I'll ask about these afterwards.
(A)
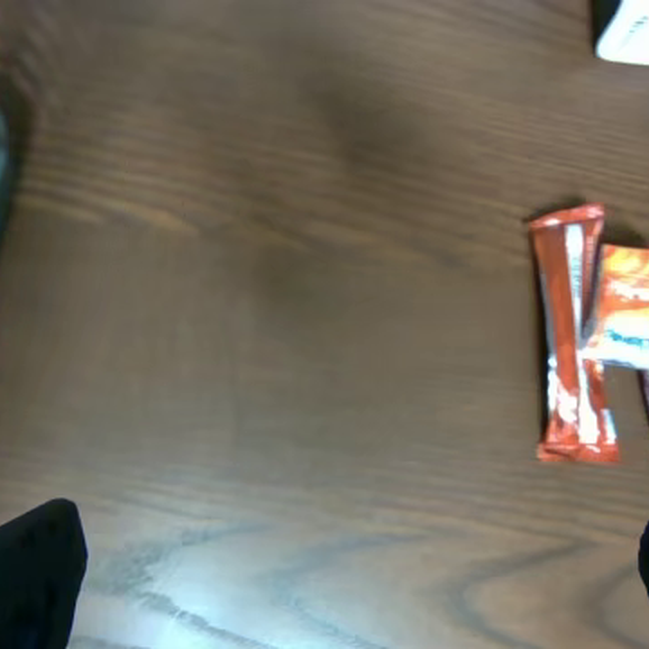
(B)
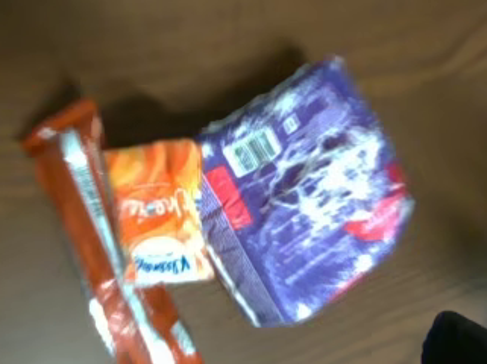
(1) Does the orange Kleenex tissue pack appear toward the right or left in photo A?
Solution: Right
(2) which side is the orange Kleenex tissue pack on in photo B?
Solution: Left
